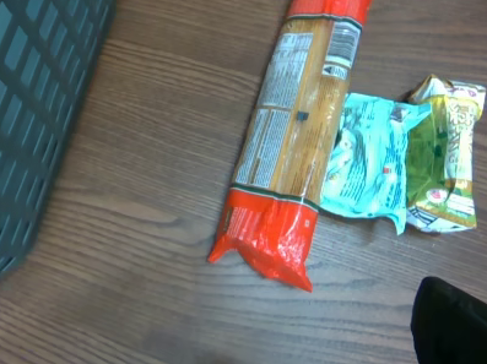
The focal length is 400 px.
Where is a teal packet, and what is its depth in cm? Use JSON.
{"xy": [362, 193], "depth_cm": 33.6}
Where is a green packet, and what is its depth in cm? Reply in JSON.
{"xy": [442, 207], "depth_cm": 31.3}
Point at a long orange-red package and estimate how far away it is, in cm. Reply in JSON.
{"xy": [270, 212], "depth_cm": 32.6}
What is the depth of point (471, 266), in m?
0.345
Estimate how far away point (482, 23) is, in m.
0.414
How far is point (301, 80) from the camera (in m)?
0.361
